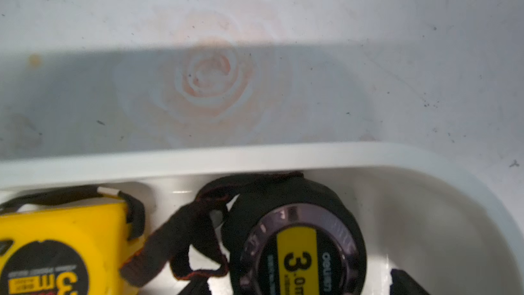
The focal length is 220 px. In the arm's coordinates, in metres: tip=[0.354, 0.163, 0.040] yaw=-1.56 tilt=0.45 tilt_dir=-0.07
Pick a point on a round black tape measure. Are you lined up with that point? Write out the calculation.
Round black tape measure: at (300, 258)
Where the gripper would land: (294, 278)
Offset right in the picture ≈ 0.001 m
Offset up in the picture ≈ 0.015 m
Picture right, in the arm's axes = (cos(yaw), sin(yaw)) = (cos(-1.56), sin(-1.56)) = (0.011, -1.000)
Picture up, in the arm's axes = (-sin(yaw), cos(yaw)) = (1.000, 0.011)
Move = offset right * picture right + offset up * picture up = 0.001 * (0.011, -1.000) + 0.015 * (1.000, 0.011) = (0.015, -0.001) m
Goal = tip + move = (0.354, 0.163) + (0.015, -0.001) = (0.369, 0.162) m
Length of the move = sqrt(0.015^2 + (-0.001)^2) = 0.015 m
Lined up (within 0.02 m)? 0.015 < 0.02, so yes
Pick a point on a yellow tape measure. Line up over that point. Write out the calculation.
Yellow tape measure: at (50, 258)
Where the gripper would land: (294, 278)
Offset right in the picture ≈ -0.100 m
Offset up in the picture ≈ 0.012 m
Picture right, in the arm's axes = (cos(yaw), sin(yaw)) = (cos(-1.56), sin(-1.56)) = (0.011, -1.000)
Picture up, in the arm's axes = (-sin(yaw), cos(yaw)) = (1.000, 0.011)
Move = offset right * picture right + offset up * picture up = -0.100 * (0.011, -1.000) + 0.012 * (1.000, 0.011) = (0.011, 0.100) m
Goal = tip + move = (0.354, 0.163) + (0.011, 0.100) = (0.365, 0.263) m
Length of the move = sqrt(0.011^2 + 0.100^2) = 0.101 m
Lined up already (within 0.02 m)? 0.101 >= 0.02, so no
